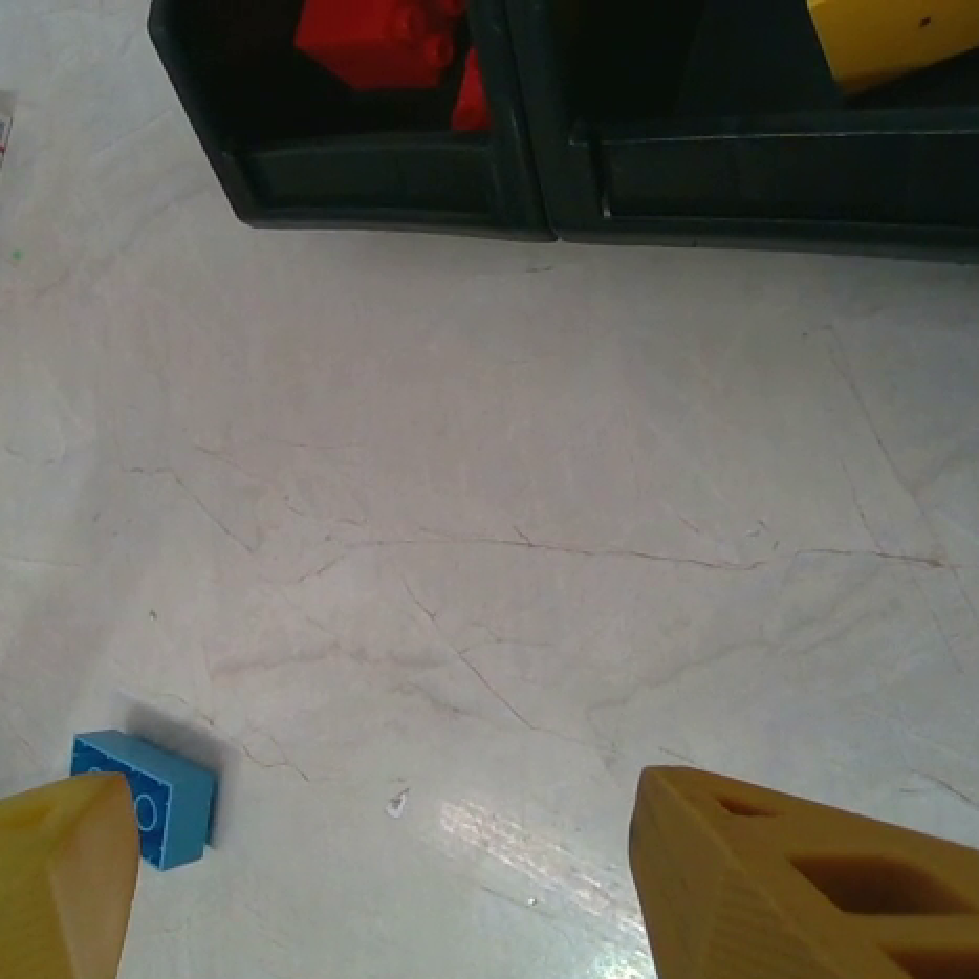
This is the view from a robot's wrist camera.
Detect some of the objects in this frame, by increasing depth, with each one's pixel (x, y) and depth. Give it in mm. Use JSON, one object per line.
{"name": "red toy brick", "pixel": [470, 114], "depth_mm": 230}
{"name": "black plastic bin", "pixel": [288, 143], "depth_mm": 247}
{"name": "blue toy brick", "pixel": [175, 795], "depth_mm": 289}

